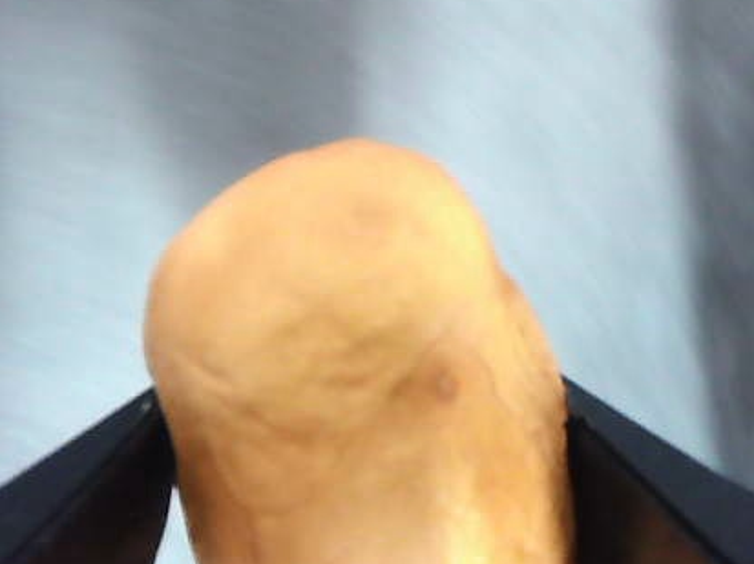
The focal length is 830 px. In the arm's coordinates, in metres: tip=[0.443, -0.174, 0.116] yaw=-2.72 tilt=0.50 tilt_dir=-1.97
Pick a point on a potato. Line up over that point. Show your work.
Potato: at (369, 418)
Where the gripper would land: (361, 404)
Offset right in the picture ~ -0.013 m
Offset up in the picture ~ 0.007 m
Picture right, in the arm's axes = (cos(yaw), sin(yaw)) = (cos(-2.72), sin(-2.72)) = (-0.912, -0.409)
Picture up, in the arm's axes = (-sin(yaw), cos(yaw)) = (0.409, -0.912)
Move = offset right * picture right + offset up * picture up = -0.013 * (-0.912, -0.409) + 0.007 * (0.409, -0.912) = (0.015, -0.001) m
New position = tip + move = (0.443, -0.174) + (0.015, -0.001) = (0.458, -0.175) m
Length of the move = sqrt(0.015**2 + (-0.001)**2) = 0.015 m
Lined up to begin with (within 0.02 m)? 0.015 < 0.02, so yes
